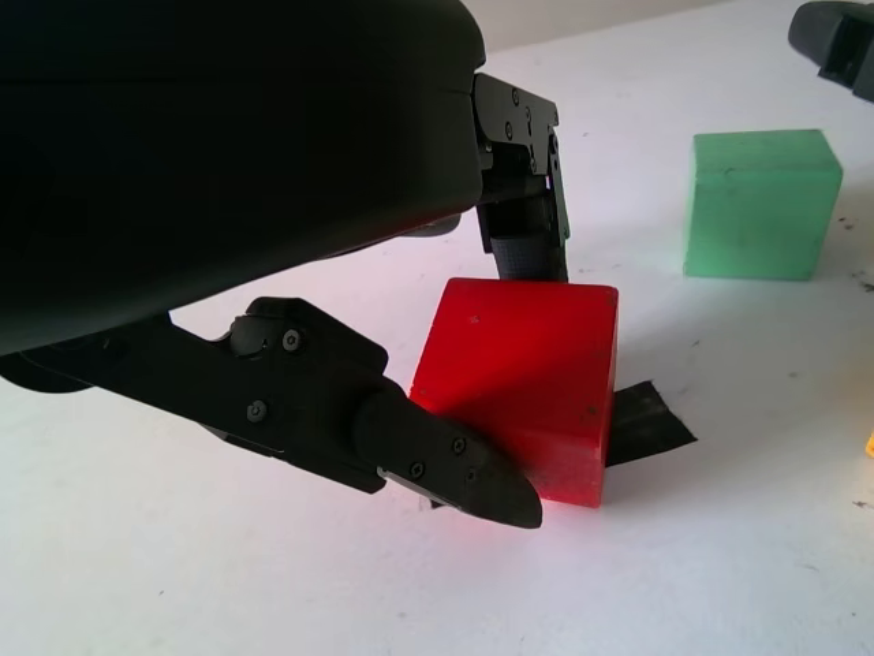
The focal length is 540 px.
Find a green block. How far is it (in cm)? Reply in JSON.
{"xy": [762, 197], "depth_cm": 18.9}
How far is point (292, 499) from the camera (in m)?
0.166
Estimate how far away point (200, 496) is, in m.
0.172
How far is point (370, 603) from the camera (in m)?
0.142
